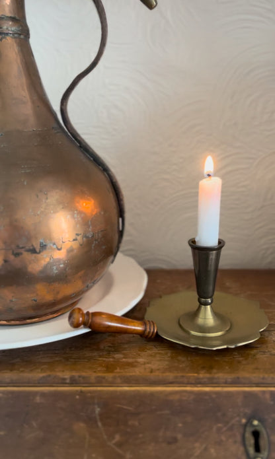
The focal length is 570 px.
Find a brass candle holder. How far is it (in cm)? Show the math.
Location: (205, 316)
Opposite edges: (155, 299), (260, 331)
Apparent size = √((260 − 155)² + (331 − 299)²) = 110 px
Physical size ≈ 11.3 cm
Depth = focal length × physical size / apparent size = 570 × 11.3 / 110 = 58.6 cm
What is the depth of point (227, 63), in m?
0.72
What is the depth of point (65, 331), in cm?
55.7
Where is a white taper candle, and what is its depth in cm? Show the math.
Location: (209, 207)
Opposite edges: (207, 246), (210, 156)
Apparent size = √((210 − 207)² + (246 − 156)²) = 90 px
Physical size ≈ 8.8 cm
Depth = focal length × physical size / apparent size = 570 × 8.8 / 90 = 55.7 cm
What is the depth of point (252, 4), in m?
0.70
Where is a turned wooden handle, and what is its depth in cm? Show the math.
Location: (111, 323)
Opposite edges: (69, 316), (156, 330)
Apparent size = √((156 − 69)² + (330 − 316)²) = 88 px
Physical size ≈ 8.4 cm
Depth = focal length × physical size / apparent size = 570 × 8.4 / 88 = 54.4 cm
